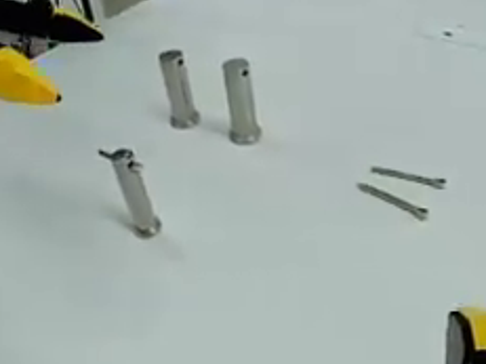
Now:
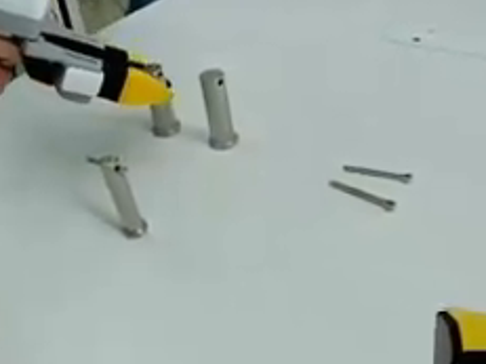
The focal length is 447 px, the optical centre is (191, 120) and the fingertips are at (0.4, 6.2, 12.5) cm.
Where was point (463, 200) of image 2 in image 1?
out of view
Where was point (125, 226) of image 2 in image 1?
[137, 224]
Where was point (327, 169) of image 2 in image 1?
[354, 170]
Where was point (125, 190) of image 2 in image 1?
[138, 187]
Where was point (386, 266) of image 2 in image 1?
[414, 276]
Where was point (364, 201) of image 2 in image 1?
[394, 206]
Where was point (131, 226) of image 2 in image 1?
[144, 224]
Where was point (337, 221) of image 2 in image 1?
[363, 225]
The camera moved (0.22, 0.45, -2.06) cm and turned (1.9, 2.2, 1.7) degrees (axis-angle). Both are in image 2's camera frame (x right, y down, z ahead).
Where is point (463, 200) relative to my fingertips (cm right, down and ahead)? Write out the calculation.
Same point in image 1: out of view, so can't triangulate
Depth by eye ≈ 26.3 cm
Right of the camera ≈ 18.7 cm
Down from the camera ≈ 5.5 cm
From the fingertips = (right, down, depth) - fingertips = (18.7, 5.5, 26.3) - (0.4, 6.2, 12.5) = (18.3, -0.7, 13.8) cm
If I closed now, would that point be between the fingertips? no
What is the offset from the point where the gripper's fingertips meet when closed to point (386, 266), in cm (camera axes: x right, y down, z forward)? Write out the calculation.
Same point in image 1: (414, 276)
Lens distortion: too large to triangulate
Depth by eye ≈ 23.7 cm
Right of the camera ≈ 11.5 cm
Down from the camera ≈ 8.6 cm
From the fingertips = (right, down, depth) - fingertips = (11.5, 8.6, 23.7) - (0.4, 6.2, 12.5) = (11.1, 2.4, 11.2) cm
If I closed now, would that point be between the fingertips? no
